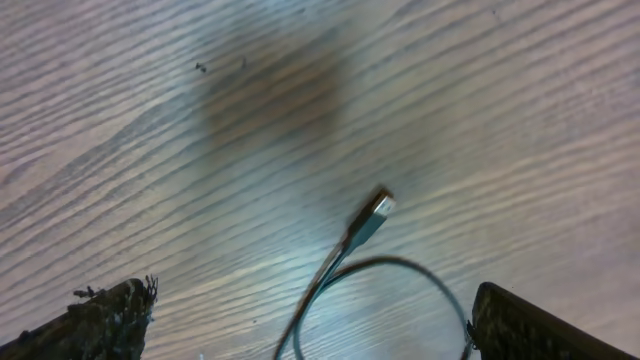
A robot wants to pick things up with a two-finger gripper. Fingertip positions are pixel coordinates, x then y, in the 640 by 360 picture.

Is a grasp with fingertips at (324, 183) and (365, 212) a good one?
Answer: No

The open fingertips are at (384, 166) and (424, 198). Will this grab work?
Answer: No

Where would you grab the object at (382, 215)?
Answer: [[339, 218], [379, 242]]

